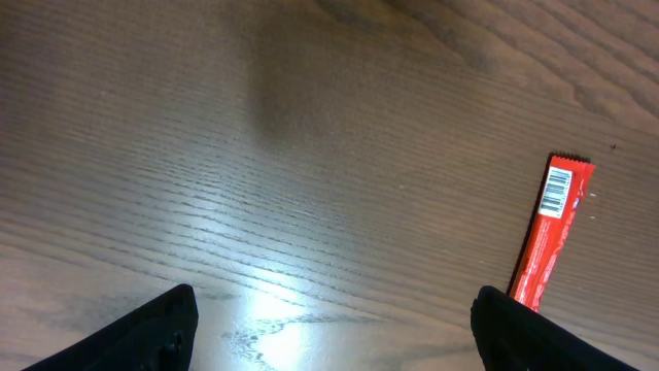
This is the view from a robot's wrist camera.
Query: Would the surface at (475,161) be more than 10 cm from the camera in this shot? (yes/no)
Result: Yes.
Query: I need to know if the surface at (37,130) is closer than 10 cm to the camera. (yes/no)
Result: No.
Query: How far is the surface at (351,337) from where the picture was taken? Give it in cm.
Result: Approx. 24.1 cm.
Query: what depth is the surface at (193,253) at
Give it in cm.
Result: Approx. 20.9 cm.
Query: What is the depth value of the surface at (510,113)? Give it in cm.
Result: Approx. 21.6 cm.
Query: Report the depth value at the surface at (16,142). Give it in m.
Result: Approx. 0.180 m.
